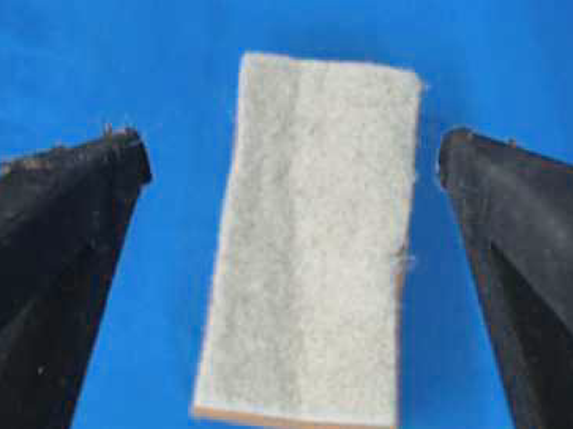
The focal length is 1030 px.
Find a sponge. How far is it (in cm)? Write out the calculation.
Pixel: (314, 240)
Edge pixels: (218, 237), (402, 253)
Span in pixels = √((402 - 218)² + (253 - 237)²) = 185 px
Real span ≈ 5.3 cm
Depth = focal length · real span / span in pixels = 1030 · 5.3 / 185 = 29.5 cm
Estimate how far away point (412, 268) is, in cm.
32.0
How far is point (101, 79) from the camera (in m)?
0.344
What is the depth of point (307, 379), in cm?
28.3
